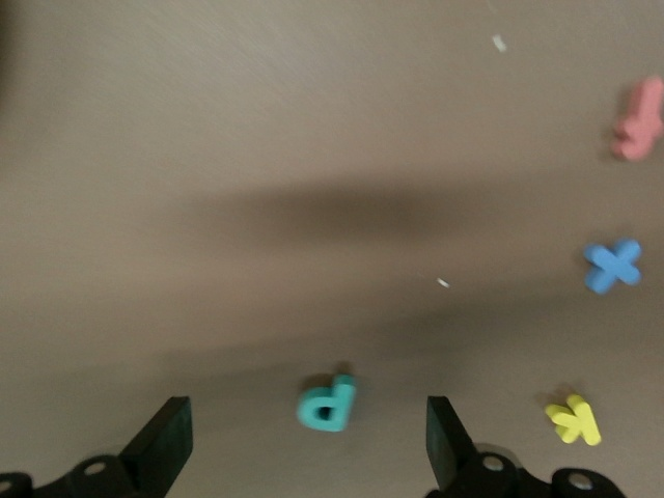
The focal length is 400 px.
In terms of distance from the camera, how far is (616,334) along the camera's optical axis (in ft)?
0.716

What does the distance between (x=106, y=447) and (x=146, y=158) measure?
0.162 meters

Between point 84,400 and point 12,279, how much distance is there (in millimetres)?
72

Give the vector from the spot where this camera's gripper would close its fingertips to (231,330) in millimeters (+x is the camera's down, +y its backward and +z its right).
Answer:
(-23, -39, -42)

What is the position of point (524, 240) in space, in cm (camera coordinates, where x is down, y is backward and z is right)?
(-0.7, -19.8, 9.4)

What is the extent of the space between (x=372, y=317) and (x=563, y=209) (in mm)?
108

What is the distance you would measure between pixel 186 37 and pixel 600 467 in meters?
0.326

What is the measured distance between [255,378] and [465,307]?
0.116 metres

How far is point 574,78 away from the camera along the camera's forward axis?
0.176 m

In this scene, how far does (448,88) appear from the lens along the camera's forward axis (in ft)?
0.571

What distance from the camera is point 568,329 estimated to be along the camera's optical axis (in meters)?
0.215

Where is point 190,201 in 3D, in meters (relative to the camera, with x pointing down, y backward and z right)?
(-0.024, -0.182, -0.066)

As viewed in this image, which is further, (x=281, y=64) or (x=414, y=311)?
(x=414, y=311)

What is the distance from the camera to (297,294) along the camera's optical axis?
19.9 cm

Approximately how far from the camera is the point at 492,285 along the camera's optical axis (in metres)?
0.204

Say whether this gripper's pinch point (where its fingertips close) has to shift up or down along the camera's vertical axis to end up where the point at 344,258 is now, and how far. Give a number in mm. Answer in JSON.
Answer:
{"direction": "up", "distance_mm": 60}

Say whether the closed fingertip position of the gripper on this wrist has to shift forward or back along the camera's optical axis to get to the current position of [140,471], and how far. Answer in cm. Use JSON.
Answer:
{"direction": "back", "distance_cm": 5.1}

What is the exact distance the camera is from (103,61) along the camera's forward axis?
0.163 meters

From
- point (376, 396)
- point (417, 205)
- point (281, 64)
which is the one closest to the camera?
point (281, 64)

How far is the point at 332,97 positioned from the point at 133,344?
15.5 centimetres

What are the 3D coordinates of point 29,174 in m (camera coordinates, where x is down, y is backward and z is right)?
(-0.034, -0.174, -0.134)

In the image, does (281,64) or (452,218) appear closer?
(281,64)

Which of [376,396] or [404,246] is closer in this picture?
[404,246]

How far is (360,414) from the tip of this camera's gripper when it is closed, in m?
0.070

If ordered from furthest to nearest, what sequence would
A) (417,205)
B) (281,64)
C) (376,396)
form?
(376,396), (417,205), (281,64)

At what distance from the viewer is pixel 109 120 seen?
17.0cm

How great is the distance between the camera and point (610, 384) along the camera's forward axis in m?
0.228
